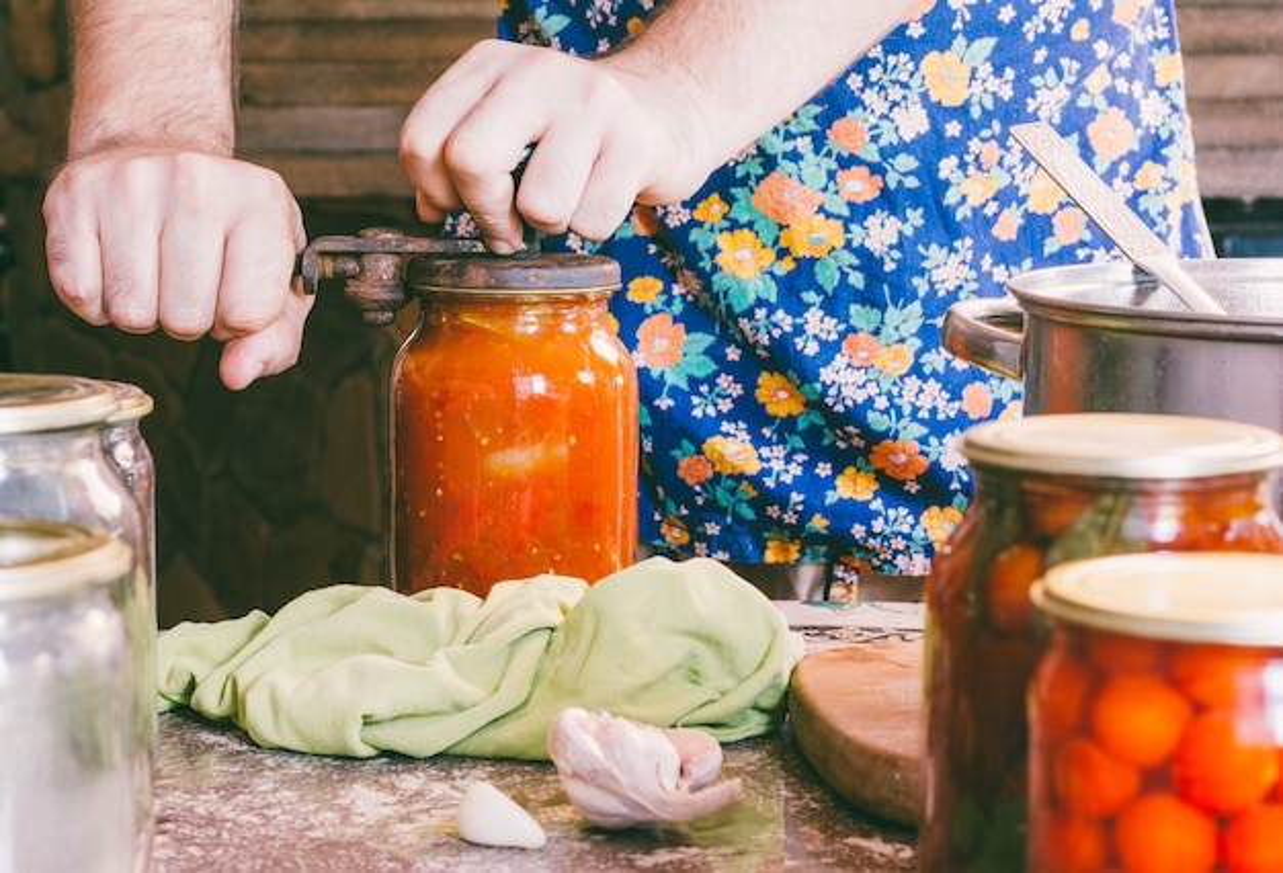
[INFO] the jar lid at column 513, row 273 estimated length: 8.7 cm
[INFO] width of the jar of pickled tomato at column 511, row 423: 10.2 cm
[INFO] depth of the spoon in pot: 109.3 cm
